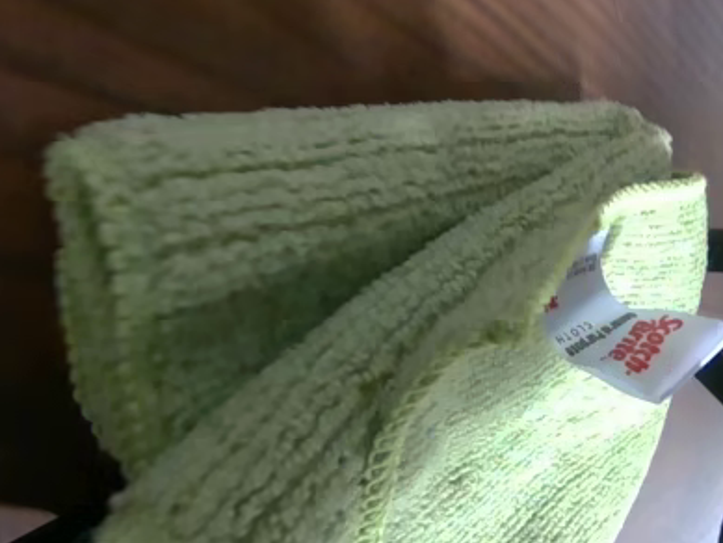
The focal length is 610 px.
Out of the cloth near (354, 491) and the small white tag, the TCP is closer to the cloth.
